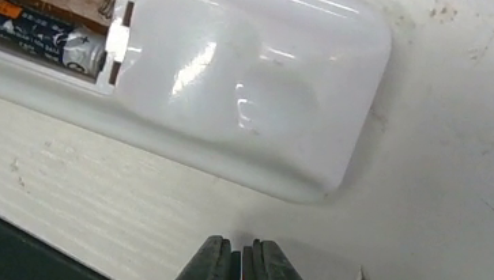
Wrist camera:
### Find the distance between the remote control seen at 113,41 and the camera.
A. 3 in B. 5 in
B

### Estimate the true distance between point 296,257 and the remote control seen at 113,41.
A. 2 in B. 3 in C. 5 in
B

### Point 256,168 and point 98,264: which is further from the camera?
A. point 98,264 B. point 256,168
A

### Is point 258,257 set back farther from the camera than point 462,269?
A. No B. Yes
A

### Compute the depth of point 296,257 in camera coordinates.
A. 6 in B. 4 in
A

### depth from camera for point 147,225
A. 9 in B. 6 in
B

